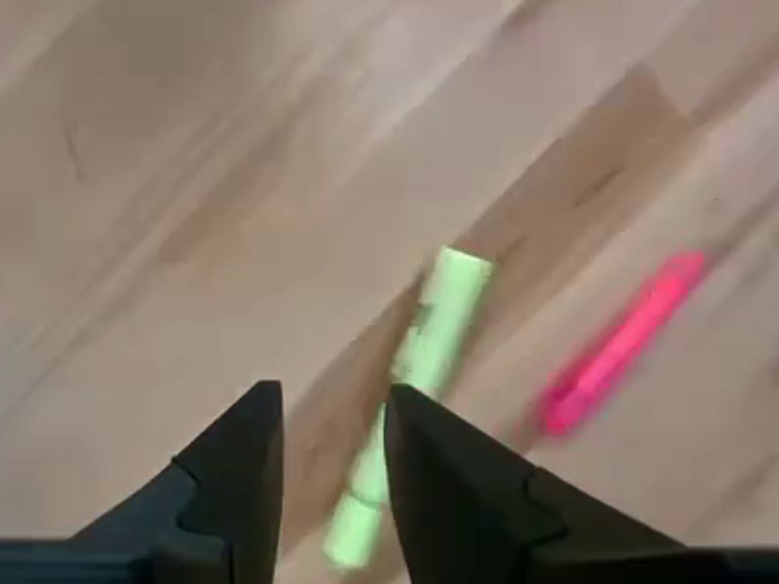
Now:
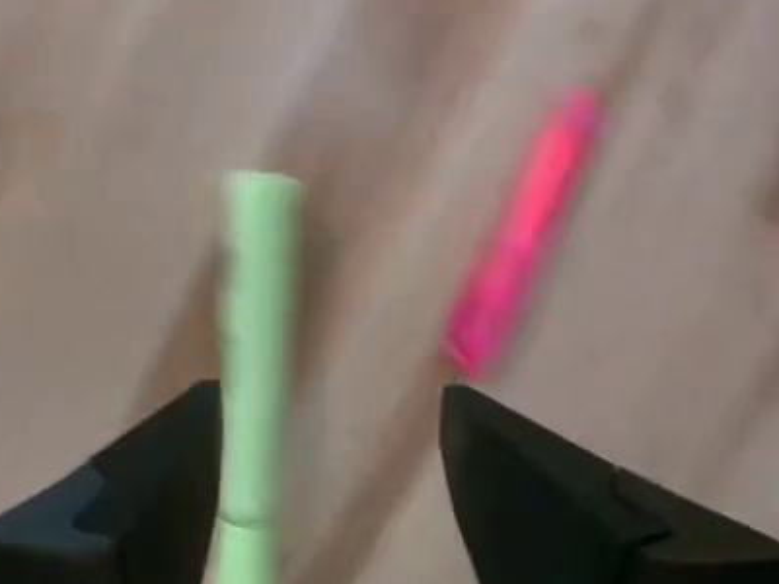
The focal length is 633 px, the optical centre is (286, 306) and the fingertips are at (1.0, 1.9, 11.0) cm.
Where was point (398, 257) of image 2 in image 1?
[530, 338]
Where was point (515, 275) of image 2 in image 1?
[609, 372]
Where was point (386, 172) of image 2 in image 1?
[543, 274]
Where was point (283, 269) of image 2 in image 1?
[459, 324]
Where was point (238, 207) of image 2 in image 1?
[445, 271]
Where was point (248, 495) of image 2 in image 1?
[377, 485]
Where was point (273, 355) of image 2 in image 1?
[434, 388]
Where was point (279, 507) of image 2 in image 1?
[388, 496]
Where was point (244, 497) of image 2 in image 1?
[375, 486]
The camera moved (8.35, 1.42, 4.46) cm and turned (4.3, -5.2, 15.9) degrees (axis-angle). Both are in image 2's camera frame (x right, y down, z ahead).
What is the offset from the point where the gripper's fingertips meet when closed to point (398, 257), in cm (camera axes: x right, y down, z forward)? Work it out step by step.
In image 1: (530, 338)
Lens distortion: small
Corrected for the turn = (530, 338) rotated by (-4.3, 5.2, -15.9) degrees = (605, 308)
Shift in x = 605 − 398 = 207 px
Pixels from centre = 605 − 286 = 319 px
Depth = (focal length × move right − pixels from centre × move ahead) ÷ shift = (633 × 8.35 − 319 × 4.46) ÷ 207 = (5285.55 − 1422.74) ÷ 207 = 3862.81 ÷ 207 = 18.7 cm
Right of the camera = (x − centre x) × depth ÷ focal length = (398 − 286) × 18.7 ÷ 633 = 3.3 cm
Down from the camera = (y − centre y) × depth ÷ focal length = (257 − 306) × 18.7 ÷ 633 = -1.4 cm
Offset = (right, down, depth) − fingertips = (3.3, -1.4, 18.7) − (1.0, 1.9, 11.0) = (2.3, -3.3, 7.7) cm
Between the fingers? no
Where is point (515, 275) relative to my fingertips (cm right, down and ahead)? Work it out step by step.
In image 1: (609, 372)
Lens distortion: small
Corrected for the turn = (609, 372) rotated by (-4.3, 5.2, -15.9) degrees = (700, 320)
Shift in x = 700 − 515 = 185 px
Pixels from centre = 700 − 286 = 414 px
Depth = (focal length × move right − pixels from centre × move ahead) ÷ shift = (633 × 8.35 − 414 × 4.46) ÷ 185 = (5285.55 − 1846.44) ÷ 185 = 3439.11 ÷ 185 = 18.6 cm
Right of the camera = (x − centre x) × depth ÷ focal length = (515 − 286) × 18.6 ÷ 633 = 6.7 cm
Down from the camera = (y − centre y) × depth ÷ focal length = (275 − 306) × 18.6 ÷ 633 = -0.9 cm
Offset = (right, down, depth) − fingertips = (6.7, -0.9, 18.6) − (1.0, 1.9, 11.0) = (5.7, -2.8, 7.6) cm
Between the fingers? no
